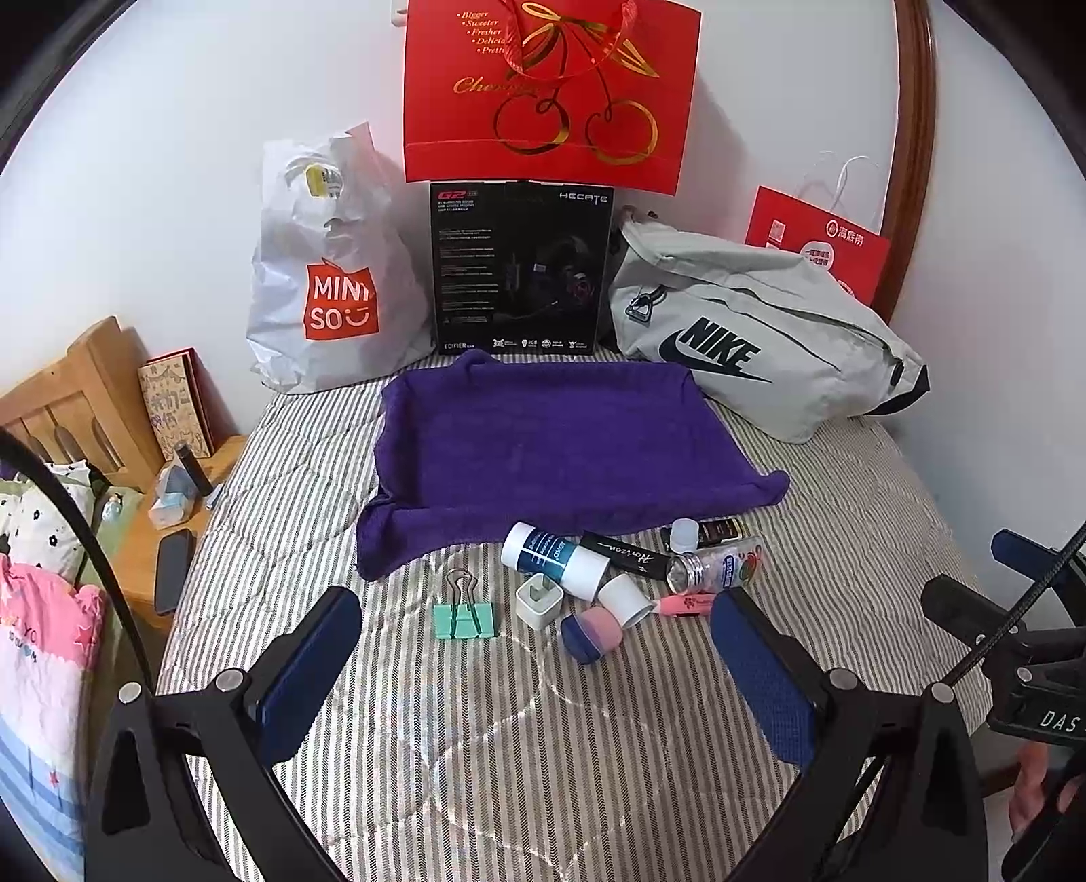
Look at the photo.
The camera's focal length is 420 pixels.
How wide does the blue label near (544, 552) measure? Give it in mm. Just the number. 33
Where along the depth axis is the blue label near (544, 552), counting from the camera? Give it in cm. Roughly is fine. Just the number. 29
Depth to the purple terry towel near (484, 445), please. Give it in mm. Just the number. 407
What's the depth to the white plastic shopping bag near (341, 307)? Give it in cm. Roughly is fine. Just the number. 38
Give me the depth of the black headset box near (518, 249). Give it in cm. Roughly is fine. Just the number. 44
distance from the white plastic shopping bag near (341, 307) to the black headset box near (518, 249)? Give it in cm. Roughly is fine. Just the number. 21
